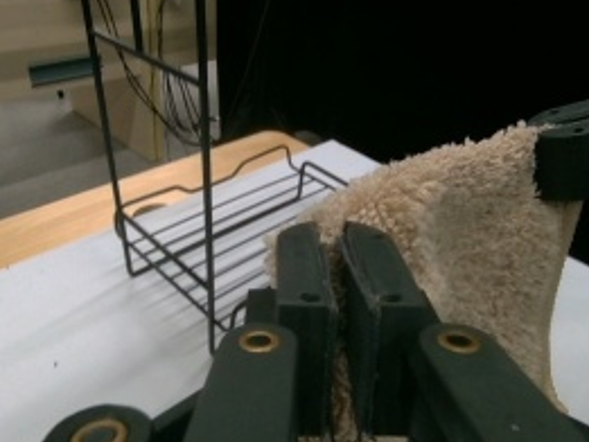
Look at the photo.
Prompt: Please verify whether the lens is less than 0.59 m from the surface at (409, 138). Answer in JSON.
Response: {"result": false}

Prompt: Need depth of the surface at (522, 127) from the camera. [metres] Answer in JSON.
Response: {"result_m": 0.16}

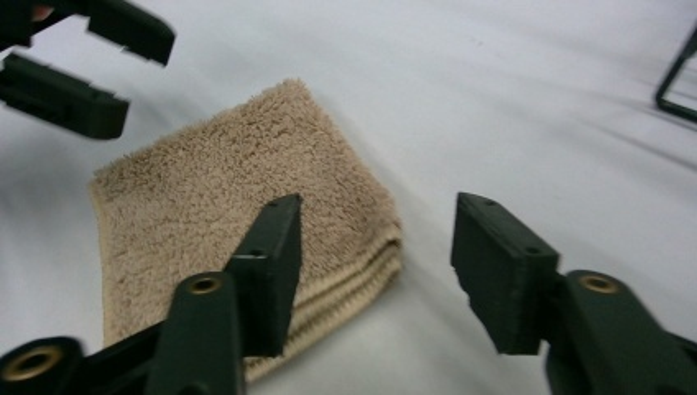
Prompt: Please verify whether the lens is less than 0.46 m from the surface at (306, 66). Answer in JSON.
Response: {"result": true}

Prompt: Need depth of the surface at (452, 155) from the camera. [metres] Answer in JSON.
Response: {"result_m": 0.17}

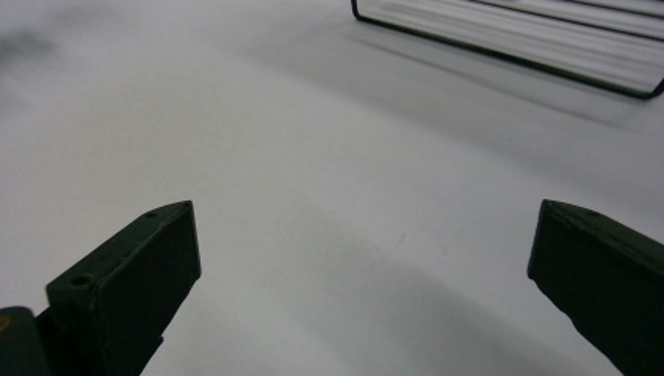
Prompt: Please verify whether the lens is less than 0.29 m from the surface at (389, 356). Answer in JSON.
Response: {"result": true}

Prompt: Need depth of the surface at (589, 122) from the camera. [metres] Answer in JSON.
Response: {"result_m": 0.18}

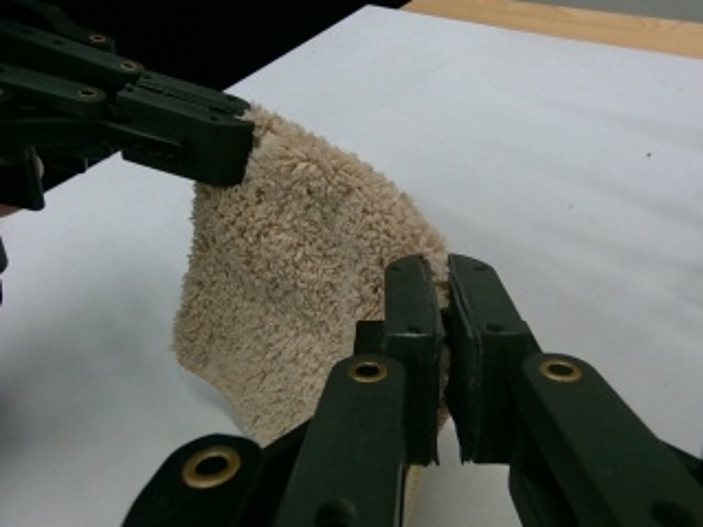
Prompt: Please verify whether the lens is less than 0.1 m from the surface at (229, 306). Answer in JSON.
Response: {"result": false}

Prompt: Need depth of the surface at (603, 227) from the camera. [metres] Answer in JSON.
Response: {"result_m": 0.24}

